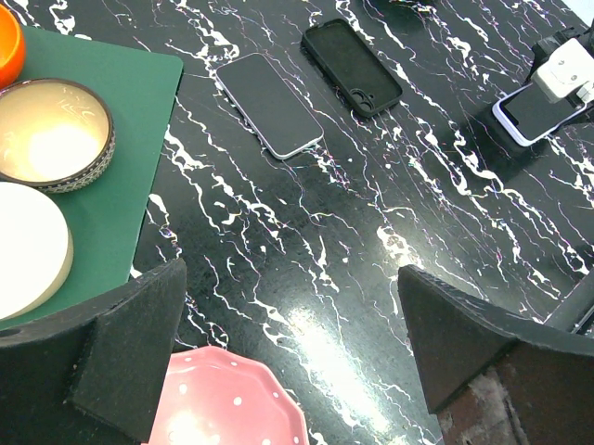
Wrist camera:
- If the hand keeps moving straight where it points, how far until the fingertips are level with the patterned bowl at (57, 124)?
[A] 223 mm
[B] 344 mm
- A
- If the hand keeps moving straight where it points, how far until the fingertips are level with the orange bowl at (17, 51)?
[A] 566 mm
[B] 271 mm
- B
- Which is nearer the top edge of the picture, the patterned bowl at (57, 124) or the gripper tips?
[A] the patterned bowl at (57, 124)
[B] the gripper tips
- A
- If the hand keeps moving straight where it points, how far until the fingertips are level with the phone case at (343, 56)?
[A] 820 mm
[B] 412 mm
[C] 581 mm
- B
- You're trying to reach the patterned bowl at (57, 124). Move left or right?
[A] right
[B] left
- B
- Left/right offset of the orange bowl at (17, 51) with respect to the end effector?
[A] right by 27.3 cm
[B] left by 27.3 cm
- B
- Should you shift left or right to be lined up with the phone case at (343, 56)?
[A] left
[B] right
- B
